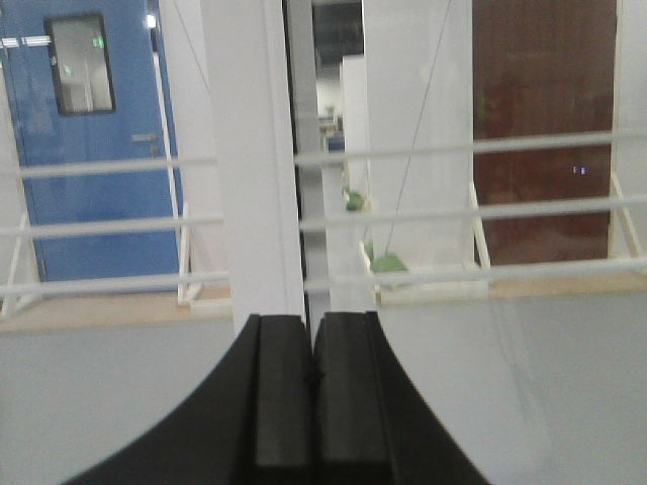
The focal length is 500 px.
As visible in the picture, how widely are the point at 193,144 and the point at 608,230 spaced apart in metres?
0.445

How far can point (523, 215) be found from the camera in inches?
19.82

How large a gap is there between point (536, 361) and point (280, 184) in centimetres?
40.0

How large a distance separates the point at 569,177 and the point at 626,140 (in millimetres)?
100

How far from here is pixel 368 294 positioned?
1.755 feet

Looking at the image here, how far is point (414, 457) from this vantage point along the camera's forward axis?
0.071 metres

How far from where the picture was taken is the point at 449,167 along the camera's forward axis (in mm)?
511

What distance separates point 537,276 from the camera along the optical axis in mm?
512

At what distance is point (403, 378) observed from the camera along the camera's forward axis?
0.095 metres

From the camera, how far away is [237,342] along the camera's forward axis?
0.107 metres

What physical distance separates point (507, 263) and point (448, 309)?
8.8cm

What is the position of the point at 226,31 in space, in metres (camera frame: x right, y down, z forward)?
(-0.083, -0.186, 0.492)

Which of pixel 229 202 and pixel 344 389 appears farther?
pixel 229 202

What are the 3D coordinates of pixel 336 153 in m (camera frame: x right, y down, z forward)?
(0.024, -0.068, 0.498)

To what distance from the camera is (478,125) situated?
546mm

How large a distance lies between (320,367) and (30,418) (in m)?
0.715

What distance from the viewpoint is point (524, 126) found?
54.4 centimetres

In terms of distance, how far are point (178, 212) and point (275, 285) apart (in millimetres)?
142

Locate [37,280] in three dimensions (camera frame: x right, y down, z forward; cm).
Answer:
(-31.0, 6.7, 57.0)

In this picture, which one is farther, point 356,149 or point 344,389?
point 356,149
